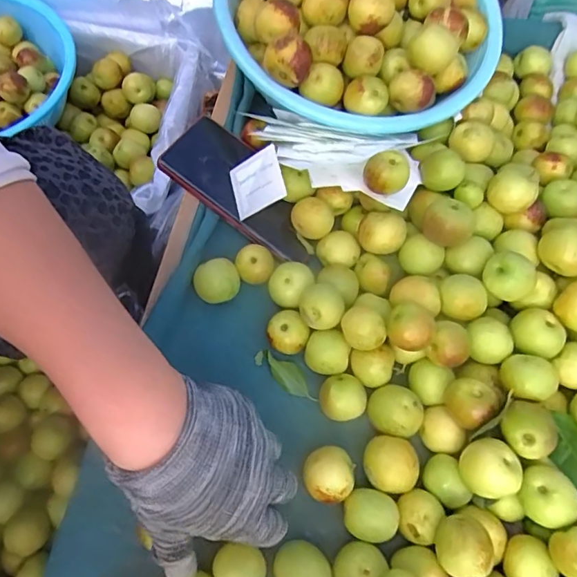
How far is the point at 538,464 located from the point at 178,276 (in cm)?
30.2

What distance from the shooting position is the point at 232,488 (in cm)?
30.1

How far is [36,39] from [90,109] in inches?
4.77

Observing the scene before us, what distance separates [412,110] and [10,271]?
34.3 centimetres

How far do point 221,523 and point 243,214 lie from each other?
0.818ft

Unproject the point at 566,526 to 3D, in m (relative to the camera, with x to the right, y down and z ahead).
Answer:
(0.178, 0.151, 0.367)

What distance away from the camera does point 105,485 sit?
1.281ft

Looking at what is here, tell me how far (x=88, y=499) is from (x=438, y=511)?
0.831 feet

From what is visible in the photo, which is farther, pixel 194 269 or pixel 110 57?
pixel 110 57

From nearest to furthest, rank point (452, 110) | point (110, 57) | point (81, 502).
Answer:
1. point (81, 502)
2. point (452, 110)
3. point (110, 57)

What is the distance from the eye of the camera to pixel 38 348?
275 mm

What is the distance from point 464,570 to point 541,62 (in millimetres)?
494

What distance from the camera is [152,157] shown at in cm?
64.0

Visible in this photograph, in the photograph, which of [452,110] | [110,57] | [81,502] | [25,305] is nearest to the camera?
[25,305]

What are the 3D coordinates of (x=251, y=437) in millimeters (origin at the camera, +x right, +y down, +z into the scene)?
(-24, 89, 321)

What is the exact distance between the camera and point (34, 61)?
62.4 centimetres

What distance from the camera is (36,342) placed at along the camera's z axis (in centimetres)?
27.4

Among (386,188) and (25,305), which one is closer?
(25,305)

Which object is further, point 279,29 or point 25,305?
point 279,29

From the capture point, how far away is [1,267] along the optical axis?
0.264m

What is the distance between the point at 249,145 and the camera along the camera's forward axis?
477 millimetres

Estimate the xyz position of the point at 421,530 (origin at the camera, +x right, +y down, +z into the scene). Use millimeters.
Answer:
(89, 163, 380)

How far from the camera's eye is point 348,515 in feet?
1.271
